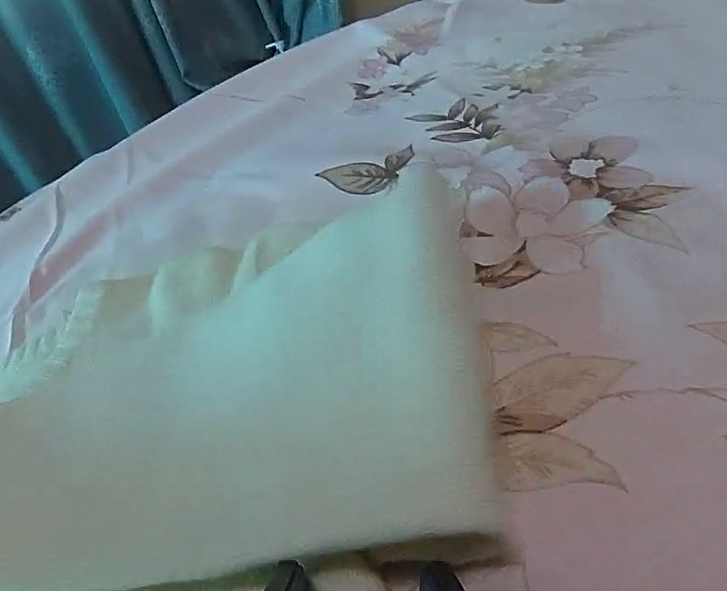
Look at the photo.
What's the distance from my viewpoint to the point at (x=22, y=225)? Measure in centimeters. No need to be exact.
43 centimeters.

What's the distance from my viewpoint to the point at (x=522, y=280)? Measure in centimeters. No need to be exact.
22 centimeters.

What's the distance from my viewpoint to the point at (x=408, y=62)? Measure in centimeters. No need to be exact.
41 centimeters.

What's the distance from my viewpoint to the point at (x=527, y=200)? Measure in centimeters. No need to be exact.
26 centimeters.

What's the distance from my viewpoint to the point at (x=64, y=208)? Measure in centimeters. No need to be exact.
42 centimeters.

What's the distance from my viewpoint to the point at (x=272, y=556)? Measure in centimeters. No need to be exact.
14 centimeters.

